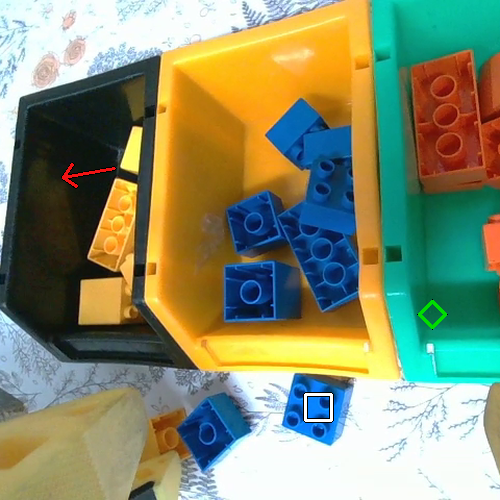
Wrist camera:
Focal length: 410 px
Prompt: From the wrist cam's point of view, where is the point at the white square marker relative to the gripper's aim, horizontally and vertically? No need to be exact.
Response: right by 0 cm, down by 10 cm

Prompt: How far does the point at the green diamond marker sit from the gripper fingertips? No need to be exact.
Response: 15 cm

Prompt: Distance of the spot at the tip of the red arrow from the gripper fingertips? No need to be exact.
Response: 27 cm

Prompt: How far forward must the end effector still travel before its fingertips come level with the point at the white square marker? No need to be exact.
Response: 10 cm

